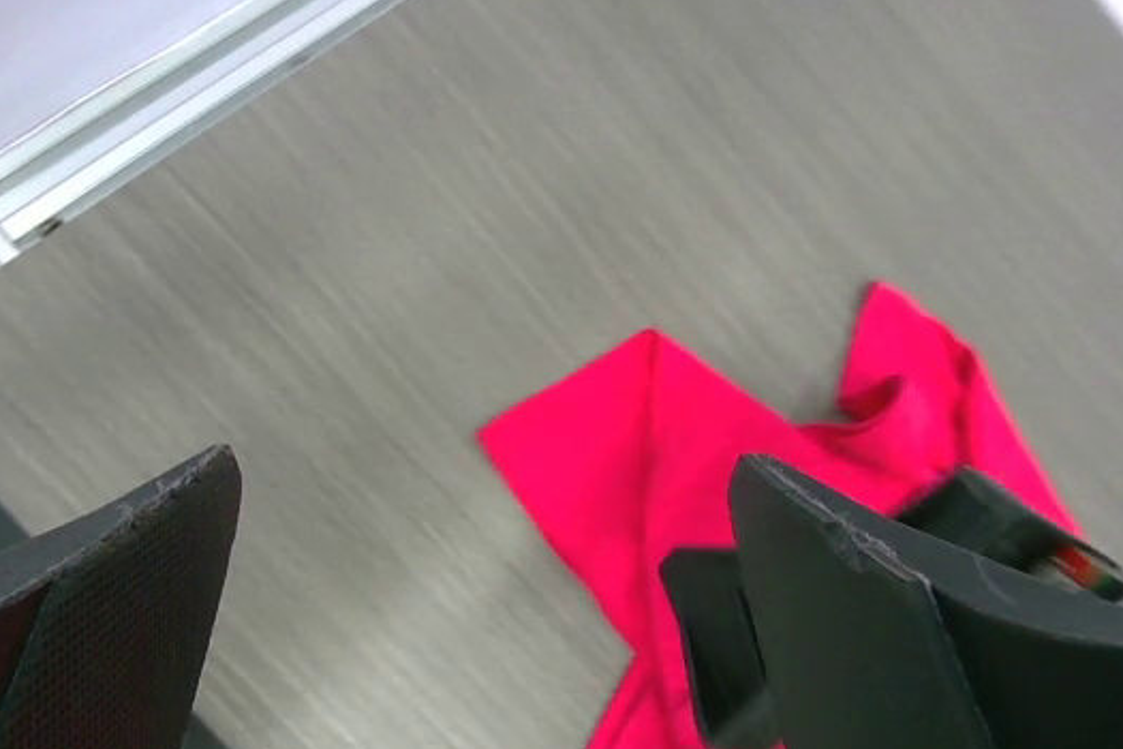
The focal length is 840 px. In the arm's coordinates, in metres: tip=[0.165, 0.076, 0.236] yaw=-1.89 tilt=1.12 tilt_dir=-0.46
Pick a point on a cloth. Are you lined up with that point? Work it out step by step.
Cloth: pixel (617, 459)
Going straight down, the gripper lands at: (353, 528)
Offset right in the picture ~ 0.123 m
Offset up in the picture ~ 0.033 m
Picture right, in the arm's axes = (cos(yaw), sin(yaw)) = (cos(-1.89), sin(-1.89)) = (-0.314, -0.949)
Picture up, in the arm's axes = (-sin(yaw), cos(yaw)) = (0.949, -0.314)
Move = offset right * picture right + offset up * picture up = 0.123 * (-0.314, -0.949) + 0.033 * (0.949, -0.314) = (-0.007, -0.127) m
New position = tip + move = (0.165, 0.076) + (-0.007, -0.127) = (0.158, -0.051) m
Length of the move = sqrt((-0.007)**2 + (-0.127)**2) = 0.127 m
Lined up (within 0.02 m)? 0.127 >= 0.02, so no
